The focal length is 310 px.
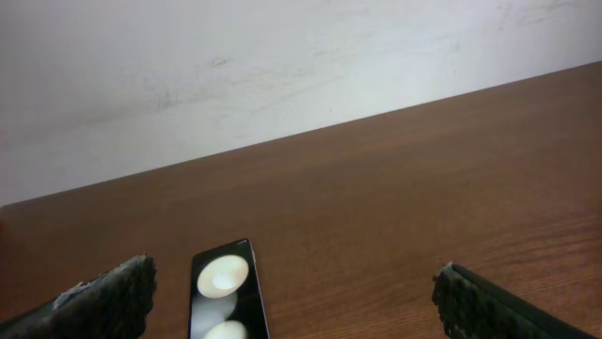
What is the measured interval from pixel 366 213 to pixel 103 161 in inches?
20.59

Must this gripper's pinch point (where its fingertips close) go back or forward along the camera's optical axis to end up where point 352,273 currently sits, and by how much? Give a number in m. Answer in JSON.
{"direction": "forward", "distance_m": 0.207}

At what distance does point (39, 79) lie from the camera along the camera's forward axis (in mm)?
516

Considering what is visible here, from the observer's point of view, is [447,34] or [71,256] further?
[447,34]

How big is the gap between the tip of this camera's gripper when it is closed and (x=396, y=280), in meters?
0.221

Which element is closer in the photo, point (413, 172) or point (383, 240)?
point (383, 240)

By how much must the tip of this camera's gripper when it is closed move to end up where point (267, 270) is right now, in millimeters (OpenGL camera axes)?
(-35, -74, -231)

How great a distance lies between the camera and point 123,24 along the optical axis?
49.7 centimetres

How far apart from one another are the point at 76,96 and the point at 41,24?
0.116 metres

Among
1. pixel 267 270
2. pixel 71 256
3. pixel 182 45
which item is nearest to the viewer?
pixel 267 270

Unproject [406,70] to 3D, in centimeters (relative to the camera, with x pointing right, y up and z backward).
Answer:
(20.7, 19.6, -59.8)

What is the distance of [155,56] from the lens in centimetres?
52.5

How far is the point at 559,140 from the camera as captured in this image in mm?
426

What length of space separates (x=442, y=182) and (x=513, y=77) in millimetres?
413

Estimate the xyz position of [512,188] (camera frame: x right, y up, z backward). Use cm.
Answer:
(25.0, -2.2, -36.0)

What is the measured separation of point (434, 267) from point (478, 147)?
0.807ft

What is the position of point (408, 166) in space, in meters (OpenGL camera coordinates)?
(0.156, 0.006, -0.445)

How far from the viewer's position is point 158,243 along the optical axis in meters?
0.404

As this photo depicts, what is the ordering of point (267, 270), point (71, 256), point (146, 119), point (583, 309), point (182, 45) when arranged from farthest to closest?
point (146, 119), point (182, 45), point (71, 256), point (267, 270), point (583, 309)

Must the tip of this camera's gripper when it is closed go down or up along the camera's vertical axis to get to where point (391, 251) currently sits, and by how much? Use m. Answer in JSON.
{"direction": "down", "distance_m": 0.051}

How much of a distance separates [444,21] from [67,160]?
765 mm

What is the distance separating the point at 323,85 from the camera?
58.8 cm

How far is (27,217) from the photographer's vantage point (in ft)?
1.781

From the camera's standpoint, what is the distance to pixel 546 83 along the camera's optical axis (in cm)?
60.0

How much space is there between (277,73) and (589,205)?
0.478 m

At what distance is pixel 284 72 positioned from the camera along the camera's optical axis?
1.860 ft

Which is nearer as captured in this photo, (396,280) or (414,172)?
(396,280)
